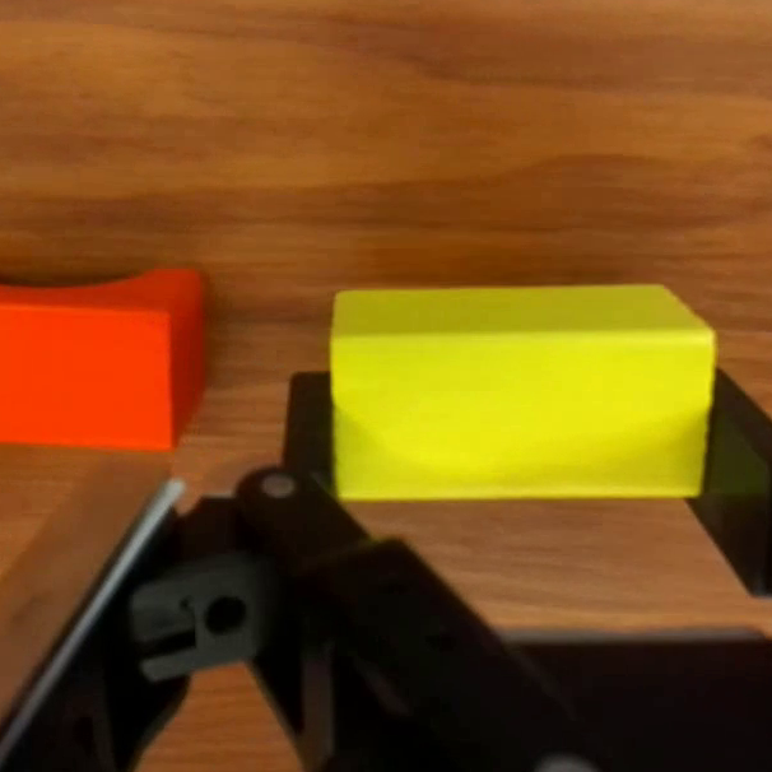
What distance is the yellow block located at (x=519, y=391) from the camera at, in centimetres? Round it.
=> Approximately 15 cm.
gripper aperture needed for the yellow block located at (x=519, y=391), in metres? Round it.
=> Probably around 0.04 m.
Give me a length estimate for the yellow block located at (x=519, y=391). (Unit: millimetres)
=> Approximately 60 mm.
